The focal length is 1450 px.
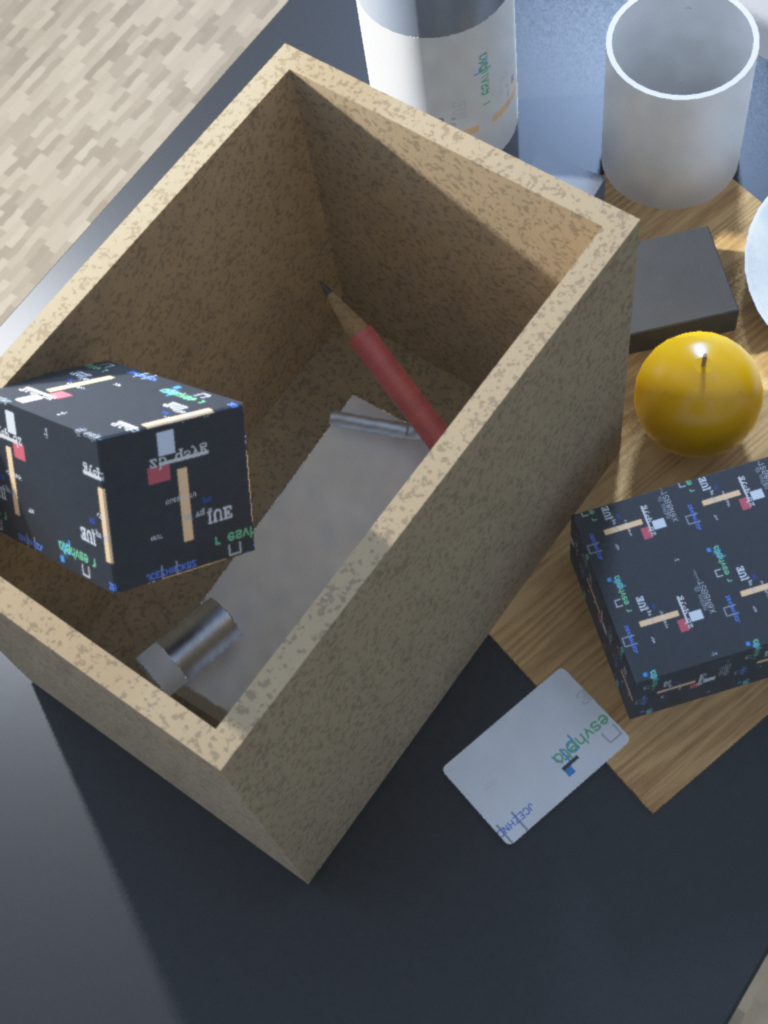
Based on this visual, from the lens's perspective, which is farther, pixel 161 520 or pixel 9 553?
pixel 9 553

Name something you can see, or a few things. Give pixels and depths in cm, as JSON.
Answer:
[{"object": "marker", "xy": [388, 372], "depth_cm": 77.2}, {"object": "battery", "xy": [189, 646], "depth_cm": 73.5}]

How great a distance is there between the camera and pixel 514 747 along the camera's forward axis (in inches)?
30.29

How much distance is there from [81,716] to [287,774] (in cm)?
21.0

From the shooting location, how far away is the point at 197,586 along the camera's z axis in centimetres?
82.7

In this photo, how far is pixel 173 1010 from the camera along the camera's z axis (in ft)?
2.406

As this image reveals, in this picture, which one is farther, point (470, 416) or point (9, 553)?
point (9, 553)

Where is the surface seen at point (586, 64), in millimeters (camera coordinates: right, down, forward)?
(134, -297, 965)

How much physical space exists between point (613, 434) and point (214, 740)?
0.338m

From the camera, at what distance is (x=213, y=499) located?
59.6 centimetres

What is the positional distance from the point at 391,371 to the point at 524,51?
12.74 inches

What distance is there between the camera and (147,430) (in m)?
0.569

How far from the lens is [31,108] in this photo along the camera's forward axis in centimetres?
205.1

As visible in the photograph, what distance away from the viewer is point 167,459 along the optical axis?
57.8 cm

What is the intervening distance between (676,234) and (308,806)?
416mm

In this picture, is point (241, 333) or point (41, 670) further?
point (241, 333)

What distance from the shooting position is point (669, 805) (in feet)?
2.464

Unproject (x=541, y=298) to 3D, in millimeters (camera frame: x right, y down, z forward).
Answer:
(79, -107, 727)
